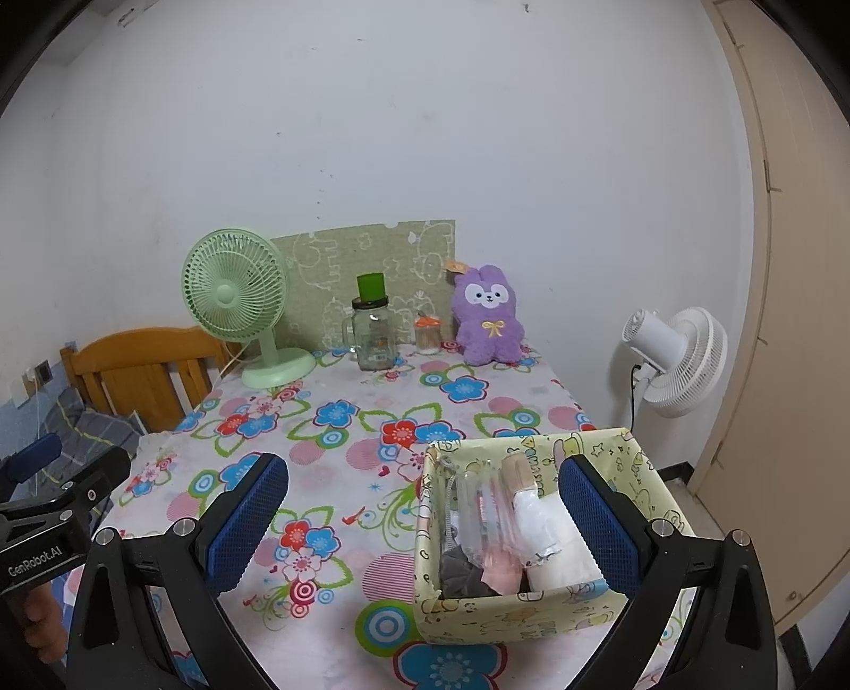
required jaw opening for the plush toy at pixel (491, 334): 12 centimeters
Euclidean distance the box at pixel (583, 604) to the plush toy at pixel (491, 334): 52 centimeters
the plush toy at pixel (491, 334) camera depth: 62 centimeters
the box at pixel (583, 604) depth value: 14 centimeters
